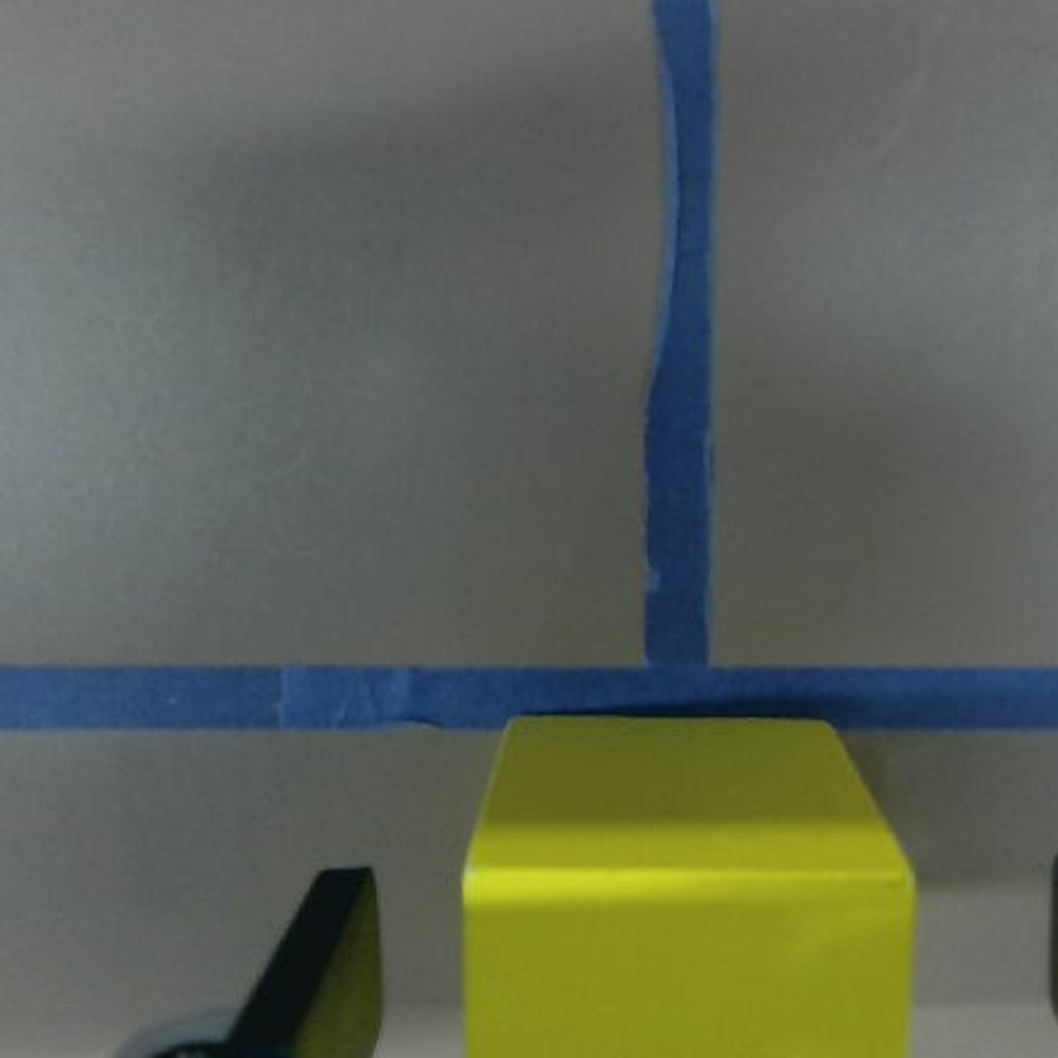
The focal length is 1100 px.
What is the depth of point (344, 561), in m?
0.168
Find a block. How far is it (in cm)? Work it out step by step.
Pixel: (692, 890)
Edges: (463, 887), (913, 887)
Size in pixels = 913 - 463 = 450 px
True size ≈ 4.9 cm
Depth = focal length × true size / size in pixels = 1100 × 4.9 / 450 = 12.0 cm
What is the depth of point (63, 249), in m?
0.163
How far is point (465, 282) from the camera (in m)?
0.164
